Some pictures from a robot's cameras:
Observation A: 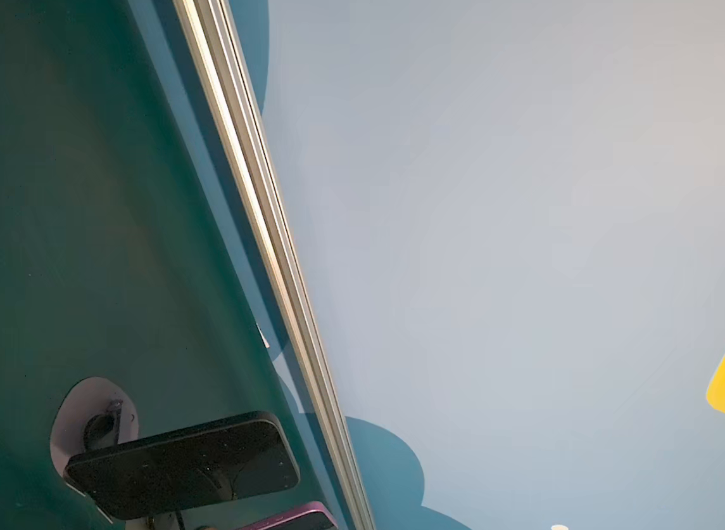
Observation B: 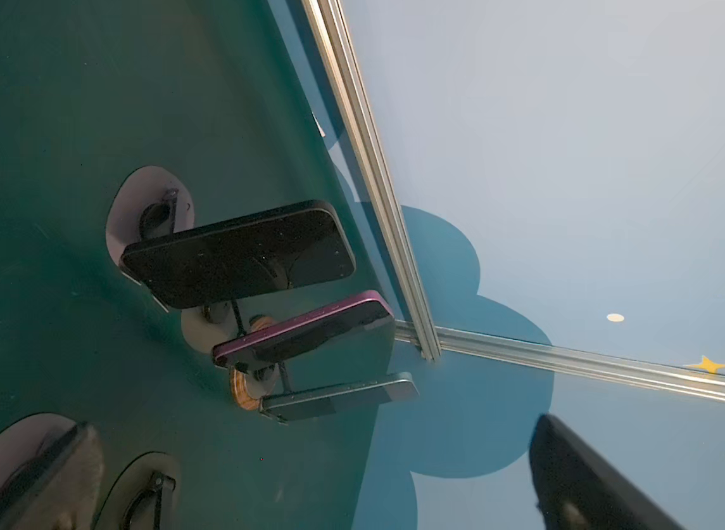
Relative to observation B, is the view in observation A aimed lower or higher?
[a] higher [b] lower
a

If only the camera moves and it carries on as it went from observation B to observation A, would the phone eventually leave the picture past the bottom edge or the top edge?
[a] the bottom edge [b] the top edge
a

